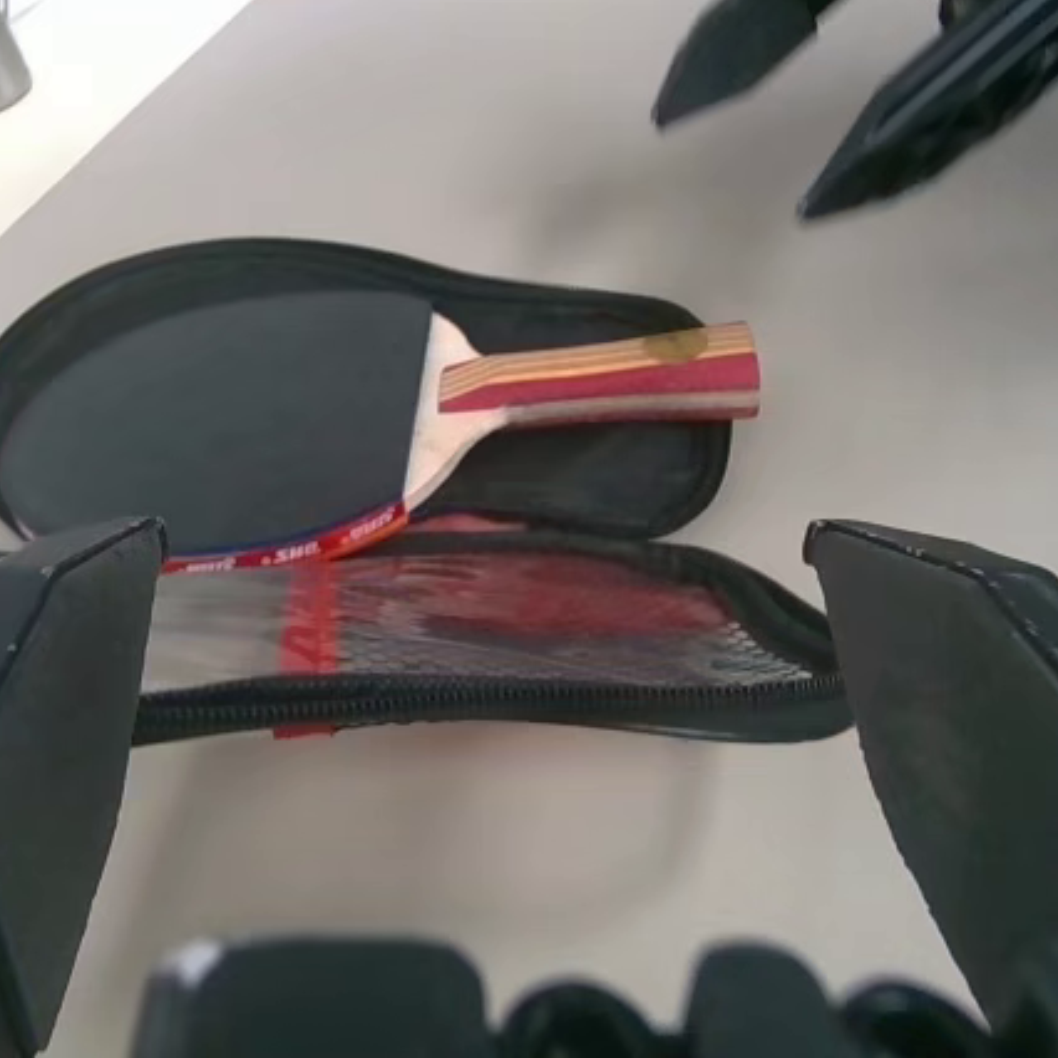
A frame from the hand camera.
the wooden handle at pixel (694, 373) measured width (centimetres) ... 2
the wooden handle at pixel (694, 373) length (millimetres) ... 95
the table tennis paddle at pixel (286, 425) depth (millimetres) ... 326
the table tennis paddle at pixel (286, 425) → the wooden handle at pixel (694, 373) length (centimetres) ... 13
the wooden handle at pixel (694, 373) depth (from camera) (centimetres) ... 29
